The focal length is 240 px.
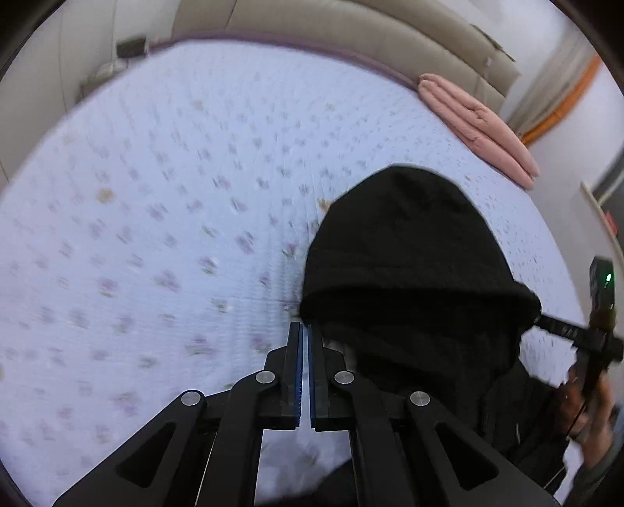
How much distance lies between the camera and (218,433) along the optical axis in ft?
0.158

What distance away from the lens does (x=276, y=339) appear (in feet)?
0.488

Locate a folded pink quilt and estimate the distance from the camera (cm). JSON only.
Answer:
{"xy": [476, 124], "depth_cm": 60.9}

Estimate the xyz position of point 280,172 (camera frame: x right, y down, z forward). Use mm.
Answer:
(-30, -96, 235)

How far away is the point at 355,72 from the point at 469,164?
58.2cm

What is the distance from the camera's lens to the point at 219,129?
0.251m

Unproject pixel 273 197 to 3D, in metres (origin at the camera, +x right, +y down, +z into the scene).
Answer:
(-0.033, -0.062, 0.212)

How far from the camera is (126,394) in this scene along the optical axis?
9.7 centimetres

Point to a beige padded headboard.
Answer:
[351, 35]

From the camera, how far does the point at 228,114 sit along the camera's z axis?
0.277m

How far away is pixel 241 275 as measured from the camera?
164mm

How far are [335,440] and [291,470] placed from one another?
0.115 feet

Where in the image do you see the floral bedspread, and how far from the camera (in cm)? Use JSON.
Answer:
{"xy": [176, 234], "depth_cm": 16.3}

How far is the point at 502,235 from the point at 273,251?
1.463 ft

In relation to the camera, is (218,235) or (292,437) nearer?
(292,437)

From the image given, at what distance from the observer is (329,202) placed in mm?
231

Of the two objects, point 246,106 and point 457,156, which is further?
point 457,156

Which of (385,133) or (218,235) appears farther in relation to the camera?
(385,133)

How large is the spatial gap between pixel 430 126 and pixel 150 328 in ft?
2.616

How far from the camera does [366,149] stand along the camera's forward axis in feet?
1.057
